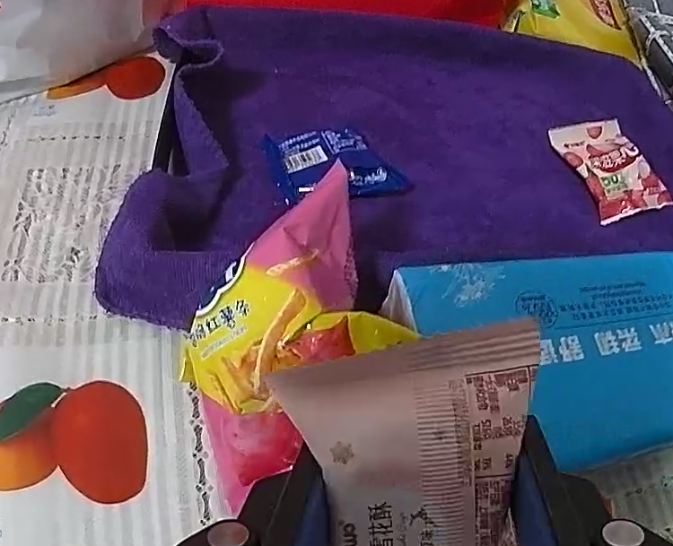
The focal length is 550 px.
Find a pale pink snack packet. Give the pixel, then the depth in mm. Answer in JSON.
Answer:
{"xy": [420, 476], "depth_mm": 92}

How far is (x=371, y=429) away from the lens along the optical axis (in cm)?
9.2

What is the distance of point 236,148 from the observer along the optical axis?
0.296 m

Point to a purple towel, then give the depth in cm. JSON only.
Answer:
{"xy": [451, 99], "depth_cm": 34.4}

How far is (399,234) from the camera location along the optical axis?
10.77 inches

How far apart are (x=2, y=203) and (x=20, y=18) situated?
10.7 cm

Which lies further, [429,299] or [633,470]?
[633,470]

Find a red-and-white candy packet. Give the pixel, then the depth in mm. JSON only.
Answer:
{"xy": [617, 171], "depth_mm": 302}

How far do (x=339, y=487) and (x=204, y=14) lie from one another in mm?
314

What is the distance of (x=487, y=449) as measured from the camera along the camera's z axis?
92 mm

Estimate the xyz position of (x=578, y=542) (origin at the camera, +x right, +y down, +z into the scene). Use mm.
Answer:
(33, 38, 66)

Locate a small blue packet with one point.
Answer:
(330, 158)

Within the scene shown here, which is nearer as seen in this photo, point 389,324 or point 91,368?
point 389,324

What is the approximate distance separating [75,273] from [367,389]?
20.2 centimetres

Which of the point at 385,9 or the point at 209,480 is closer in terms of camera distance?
the point at 209,480

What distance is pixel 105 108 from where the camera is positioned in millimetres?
311

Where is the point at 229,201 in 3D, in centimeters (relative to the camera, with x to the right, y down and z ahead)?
(-5.4, -3.6, 27.3)

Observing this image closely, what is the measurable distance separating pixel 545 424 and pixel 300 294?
8.9 centimetres

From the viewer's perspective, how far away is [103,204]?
0.887 feet

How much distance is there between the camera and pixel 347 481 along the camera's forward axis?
0.094 meters

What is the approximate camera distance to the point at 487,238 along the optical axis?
28.0 centimetres
